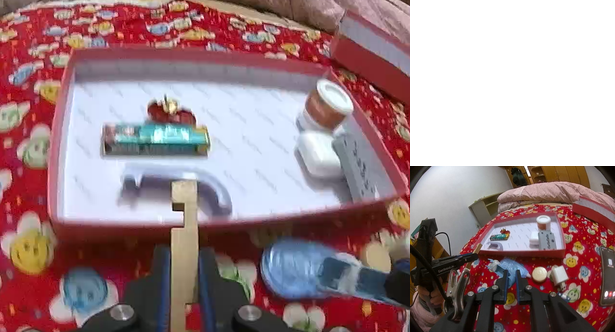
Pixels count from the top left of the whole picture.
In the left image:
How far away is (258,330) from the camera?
7.0 cm

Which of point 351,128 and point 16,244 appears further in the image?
point 351,128

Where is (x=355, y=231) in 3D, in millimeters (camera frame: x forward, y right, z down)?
(219, 126, 52)

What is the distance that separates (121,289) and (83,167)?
0.294 feet

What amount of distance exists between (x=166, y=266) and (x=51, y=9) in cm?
52.2

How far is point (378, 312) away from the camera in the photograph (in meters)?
0.18

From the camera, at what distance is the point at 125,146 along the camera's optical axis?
205 mm

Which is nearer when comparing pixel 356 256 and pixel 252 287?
pixel 252 287

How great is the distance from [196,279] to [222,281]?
18 mm

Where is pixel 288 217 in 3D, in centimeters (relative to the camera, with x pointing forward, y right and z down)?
(17.3, 5.1, 3.1)

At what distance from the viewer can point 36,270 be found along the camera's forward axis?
0.14m

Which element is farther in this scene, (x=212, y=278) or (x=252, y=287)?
(x=252, y=287)

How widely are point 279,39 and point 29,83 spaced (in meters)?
0.41

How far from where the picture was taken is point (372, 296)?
0.437 feet

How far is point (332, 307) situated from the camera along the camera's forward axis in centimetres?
17.3

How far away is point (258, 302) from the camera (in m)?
0.17

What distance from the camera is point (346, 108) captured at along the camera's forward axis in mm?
244
